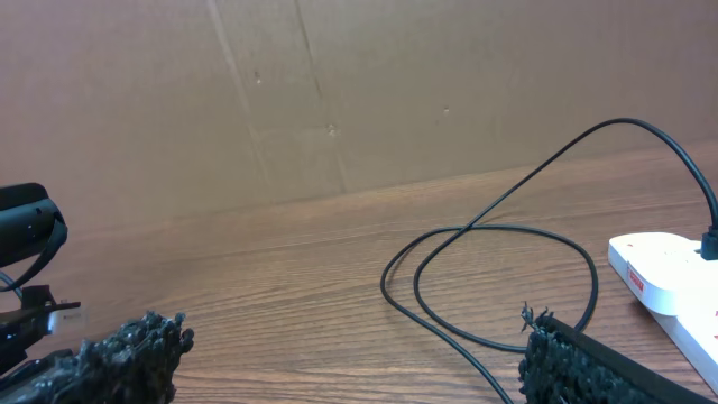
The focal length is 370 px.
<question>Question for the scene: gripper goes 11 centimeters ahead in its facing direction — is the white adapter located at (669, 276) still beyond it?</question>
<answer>Yes.</answer>
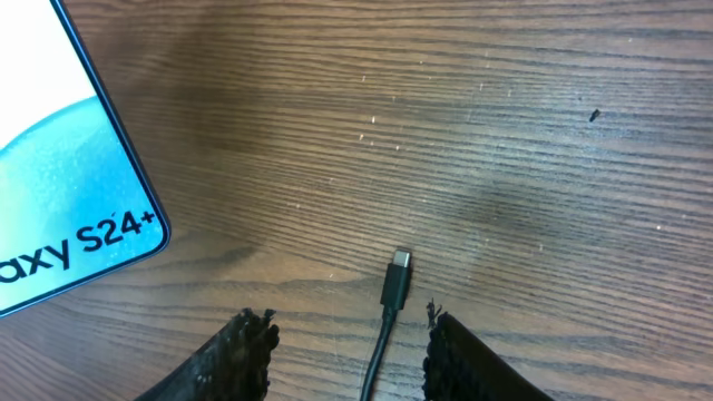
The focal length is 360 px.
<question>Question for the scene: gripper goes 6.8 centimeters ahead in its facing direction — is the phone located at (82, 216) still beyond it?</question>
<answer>No.</answer>
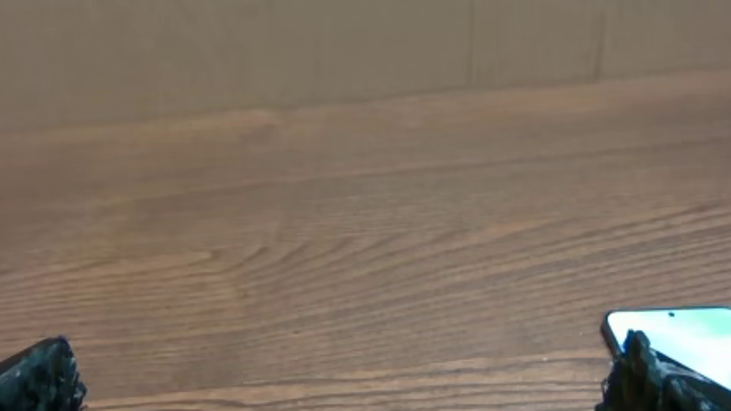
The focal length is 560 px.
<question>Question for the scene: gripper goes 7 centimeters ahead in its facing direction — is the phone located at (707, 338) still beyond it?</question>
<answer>Yes.</answer>
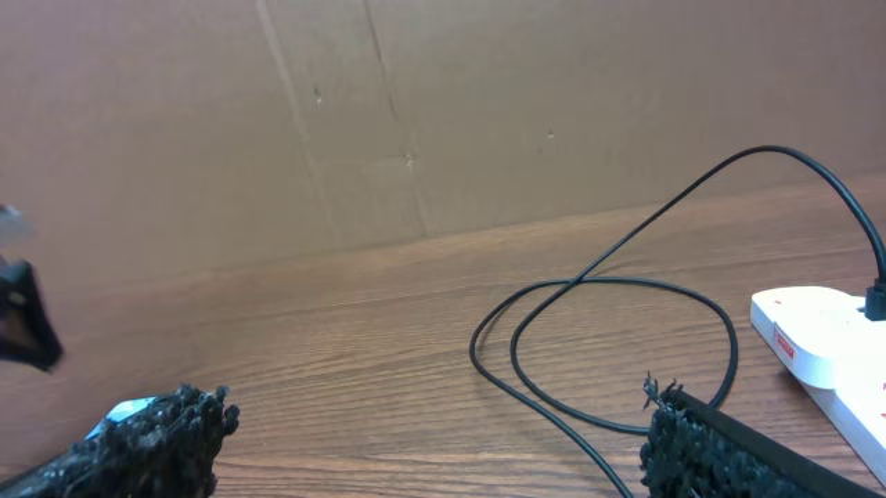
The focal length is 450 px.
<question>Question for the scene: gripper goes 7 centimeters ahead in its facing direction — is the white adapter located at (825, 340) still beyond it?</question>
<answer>Yes.</answer>
